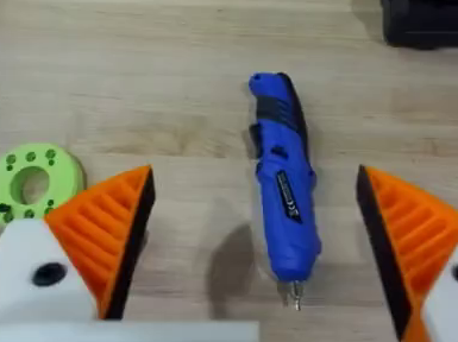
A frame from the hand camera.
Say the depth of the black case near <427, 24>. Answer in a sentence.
It's about 0.438 m away.
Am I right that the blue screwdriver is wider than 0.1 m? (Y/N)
N.
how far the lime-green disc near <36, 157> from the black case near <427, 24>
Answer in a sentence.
That's roughly 0.409 m.
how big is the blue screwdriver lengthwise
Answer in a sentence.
It comes to about 0.209 m.
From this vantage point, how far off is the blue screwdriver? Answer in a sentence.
Its depth is about 0.411 m.
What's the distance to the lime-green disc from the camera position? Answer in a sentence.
Its depth is about 0.421 m.
